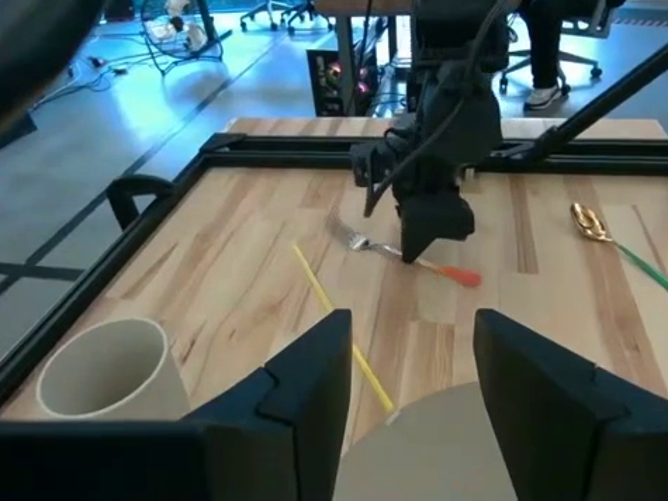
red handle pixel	(460, 276)
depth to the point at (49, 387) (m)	0.311
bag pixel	Bag not found.
